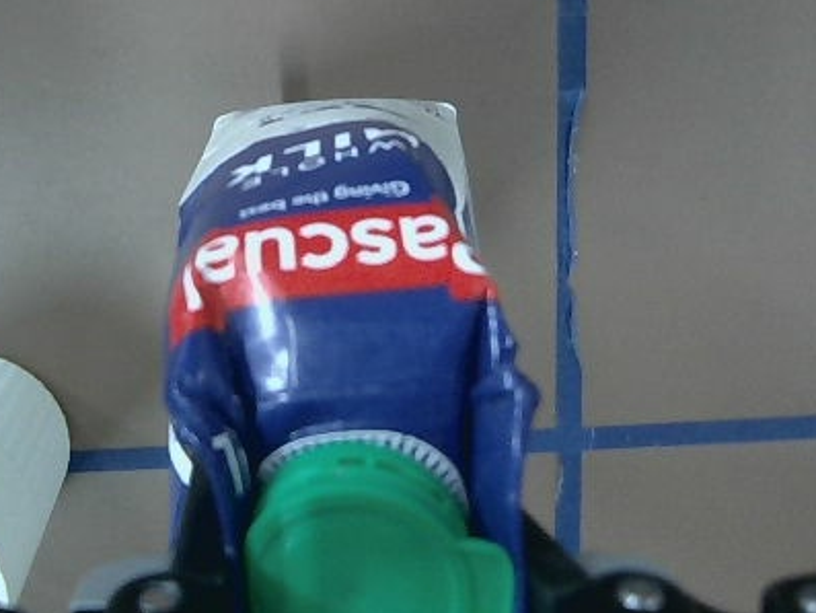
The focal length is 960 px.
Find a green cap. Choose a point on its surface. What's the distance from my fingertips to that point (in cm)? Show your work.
Where the fingertips would meet: at (342, 511), depth ~ 16.0 cm
Green cap: at (364, 564), depth ~ 12.6 cm
Ahead = object depth - fingertip depth = 12.6 - 16.0 = -3.4 cm
Right of the fingertips ~ 0.0 cm
Down from the fingertips ~ -0.5 cm
Total distance = sqrt(ahead**2 + right**2 + down**2) = sqrt((-3.4)**2 + 0.0**2 + (-0.5)**2) = 3.4 cm
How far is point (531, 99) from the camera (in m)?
0.334
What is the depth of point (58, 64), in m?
0.337
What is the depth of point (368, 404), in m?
0.140
